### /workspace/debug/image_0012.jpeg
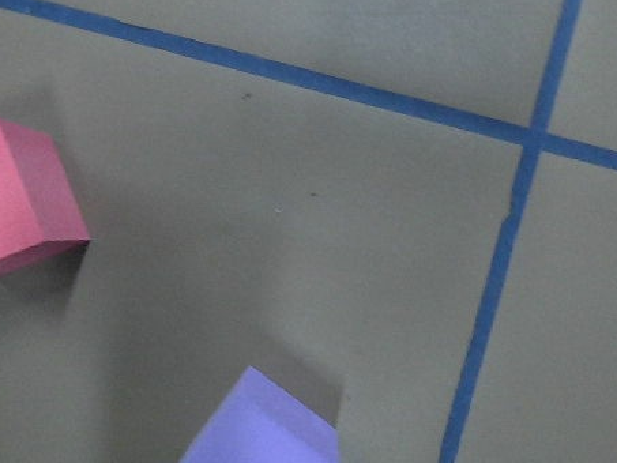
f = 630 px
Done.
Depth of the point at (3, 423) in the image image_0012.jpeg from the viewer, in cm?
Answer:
35.4
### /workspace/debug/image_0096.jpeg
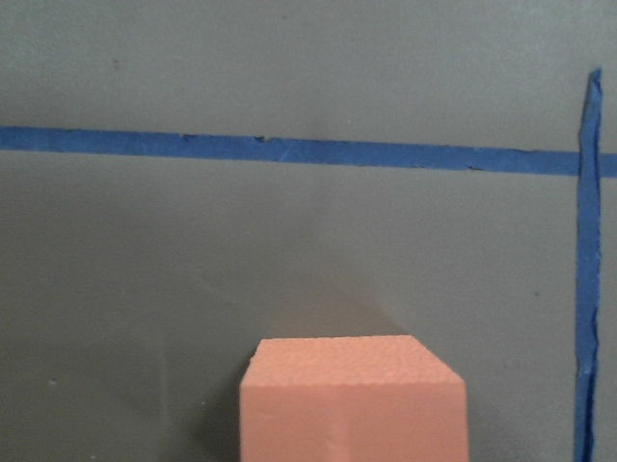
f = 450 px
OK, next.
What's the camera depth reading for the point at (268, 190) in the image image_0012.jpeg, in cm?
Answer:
35.1
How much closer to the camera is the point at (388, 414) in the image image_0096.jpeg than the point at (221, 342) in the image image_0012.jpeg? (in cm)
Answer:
23.7
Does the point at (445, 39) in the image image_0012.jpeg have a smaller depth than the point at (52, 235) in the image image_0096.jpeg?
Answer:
No
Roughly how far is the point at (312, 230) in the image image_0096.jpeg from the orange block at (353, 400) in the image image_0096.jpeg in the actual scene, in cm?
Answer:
8.0
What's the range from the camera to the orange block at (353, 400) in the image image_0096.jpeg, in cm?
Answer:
11.6
